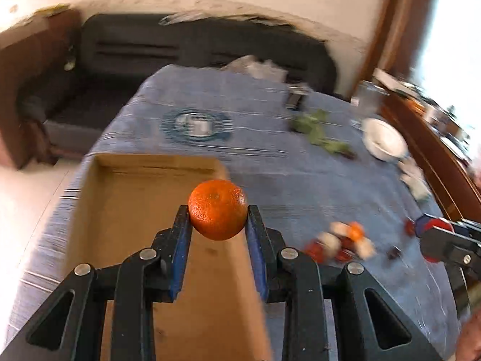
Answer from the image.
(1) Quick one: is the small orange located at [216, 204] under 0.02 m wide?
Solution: nope
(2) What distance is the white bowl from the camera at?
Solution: 0.532 m
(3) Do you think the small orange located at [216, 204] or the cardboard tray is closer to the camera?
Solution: the small orange
